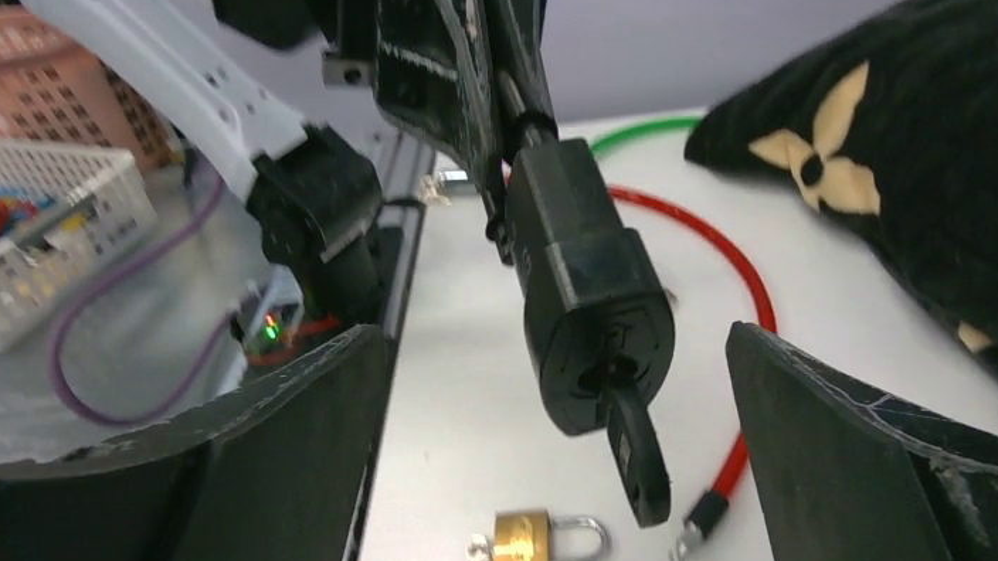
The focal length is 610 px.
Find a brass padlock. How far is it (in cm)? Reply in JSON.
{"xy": [522, 557], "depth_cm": 33.9}
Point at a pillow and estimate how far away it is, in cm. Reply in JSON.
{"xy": [960, 128], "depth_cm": 40.8}
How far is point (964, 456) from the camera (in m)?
0.069
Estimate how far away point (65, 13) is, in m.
0.400
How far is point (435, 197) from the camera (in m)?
0.645
